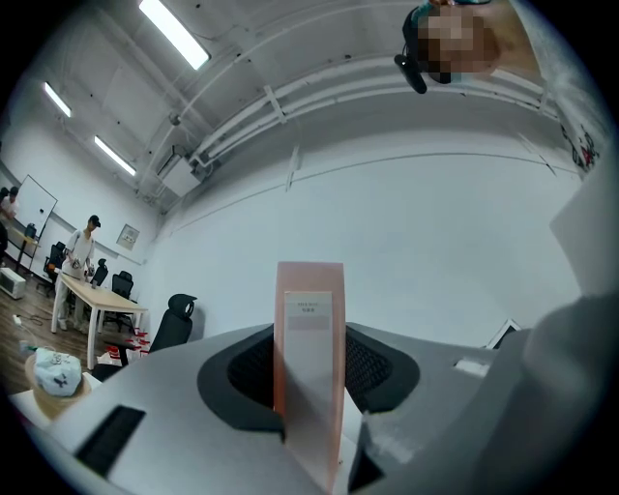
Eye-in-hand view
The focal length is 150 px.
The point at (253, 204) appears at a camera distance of 129.3 cm.
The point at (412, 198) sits 68.4 cm from the camera.
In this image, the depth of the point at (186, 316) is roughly 77.1 cm.
